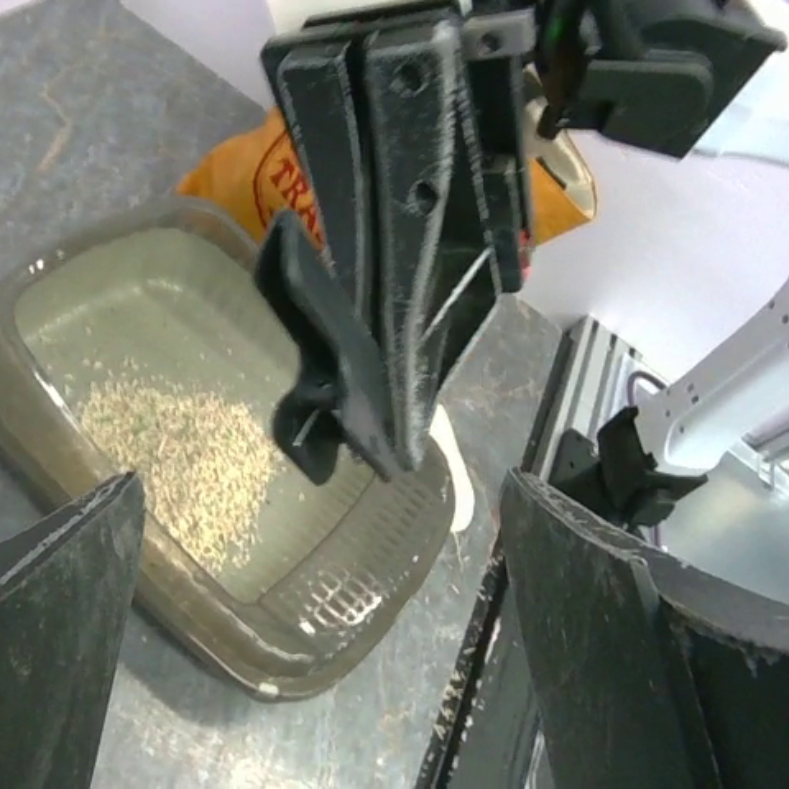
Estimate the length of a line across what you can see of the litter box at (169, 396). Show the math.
True size ≈ 34.4 cm
Opposite edges: (23, 263), (400, 608)
Apparent size = √((400 - 23)² + (608 - 263)²) = 511 px
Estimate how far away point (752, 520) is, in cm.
83.7
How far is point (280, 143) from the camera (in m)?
0.582
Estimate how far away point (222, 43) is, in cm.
83.2
